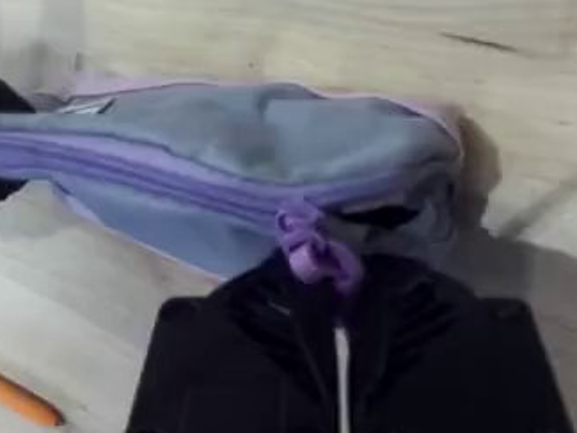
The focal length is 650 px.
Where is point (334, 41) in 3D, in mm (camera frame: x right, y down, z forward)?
(20, -75, 279)

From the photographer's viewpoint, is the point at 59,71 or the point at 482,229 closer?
the point at 482,229

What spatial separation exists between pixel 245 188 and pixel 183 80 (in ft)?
0.443

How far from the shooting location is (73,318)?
36.6 centimetres

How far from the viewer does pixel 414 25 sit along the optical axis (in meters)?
0.260

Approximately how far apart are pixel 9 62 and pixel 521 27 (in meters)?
0.292

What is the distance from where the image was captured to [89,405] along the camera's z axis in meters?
0.361

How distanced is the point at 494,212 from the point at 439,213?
3.8cm

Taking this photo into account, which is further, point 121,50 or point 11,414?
point 11,414

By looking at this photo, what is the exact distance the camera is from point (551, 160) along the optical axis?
233 millimetres

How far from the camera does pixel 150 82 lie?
0.329 meters

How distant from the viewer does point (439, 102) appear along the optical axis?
0.835ft

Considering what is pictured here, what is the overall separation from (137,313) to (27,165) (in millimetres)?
118

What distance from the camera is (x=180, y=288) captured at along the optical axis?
1.071 ft

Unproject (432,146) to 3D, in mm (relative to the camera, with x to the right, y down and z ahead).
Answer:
(47, -23, 210)

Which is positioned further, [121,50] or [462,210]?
[121,50]

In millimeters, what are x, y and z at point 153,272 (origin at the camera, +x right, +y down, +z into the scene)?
(-68, 28, 335)

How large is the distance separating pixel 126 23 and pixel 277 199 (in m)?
0.189

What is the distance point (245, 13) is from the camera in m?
0.303

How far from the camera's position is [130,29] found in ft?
1.116

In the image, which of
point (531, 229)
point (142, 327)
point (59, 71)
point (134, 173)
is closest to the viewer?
point (134, 173)

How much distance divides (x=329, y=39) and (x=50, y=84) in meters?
0.175

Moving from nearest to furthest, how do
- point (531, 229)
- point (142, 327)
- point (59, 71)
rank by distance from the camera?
point (531, 229) → point (142, 327) → point (59, 71)
